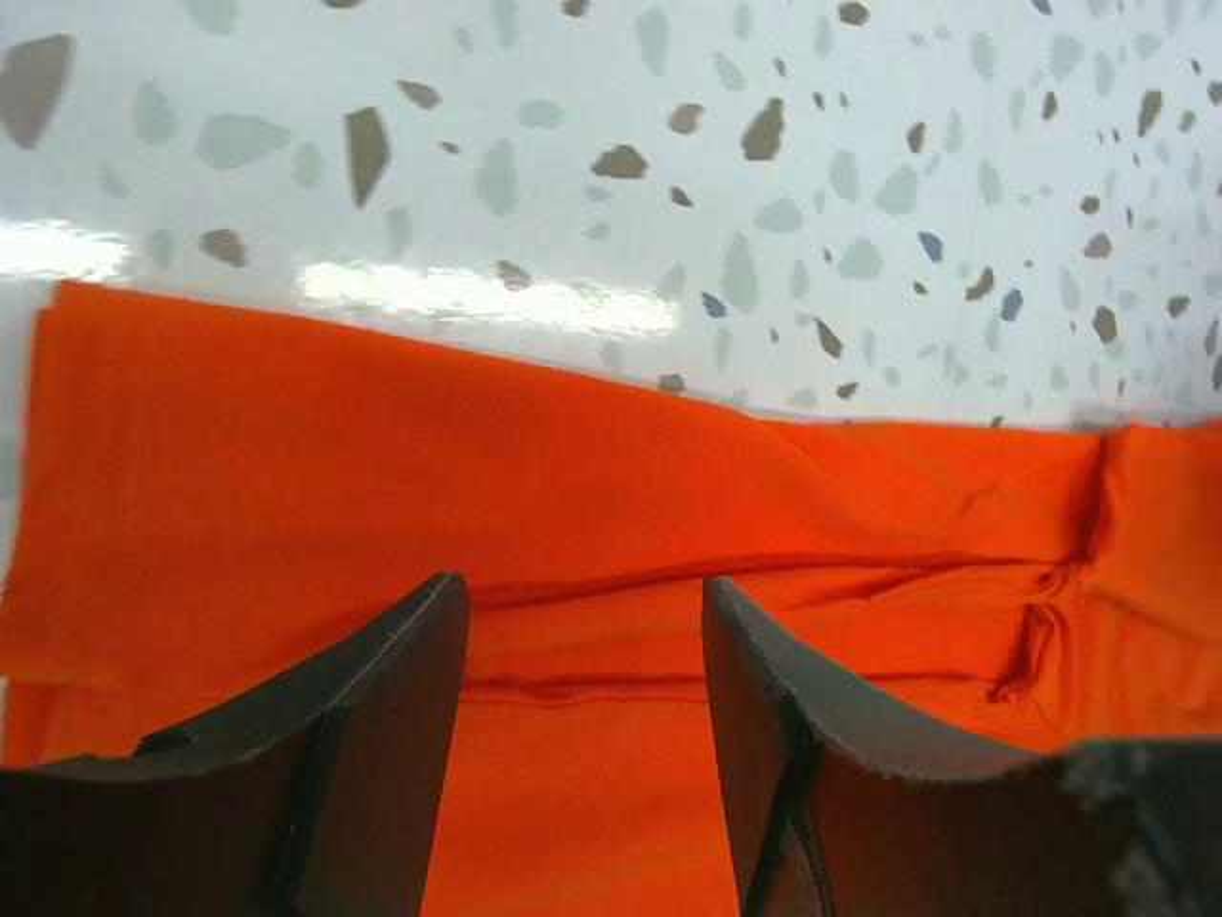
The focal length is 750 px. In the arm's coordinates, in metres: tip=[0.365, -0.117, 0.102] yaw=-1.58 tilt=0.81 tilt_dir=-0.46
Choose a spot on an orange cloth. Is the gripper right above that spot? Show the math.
Orange cloth: at (249, 478)
Spot straight below the gripper: (470, 508)
Gap right in the image ≈ -0.061 m
Gap up in the image ≈ 0.013 m
Image right, in the arm's axes = (cos(yaw), sin(yaw)) = (cos(-1.58), sin(-1.58)) = (-0.009, -1.000)
Image up, in the arm's axes = (-sin(yaw), cos(yaw)) = (1.000, -0.009)
Move = gap right × image right + gap up × image up = -0.061 × (-0.009, -1.000) + 0.013 × (1.000, -0.009) = (0.014, 0.061) m
Goal = tip + move = (0.365, -0.117) + (0.014, 0.061) = (0.379, -0.056) m
Length of the move = √(0.014² + 0.061²) = 0.063 m
Lined up (within 0.02 m)? 0.063 ≥ 0.02, so no
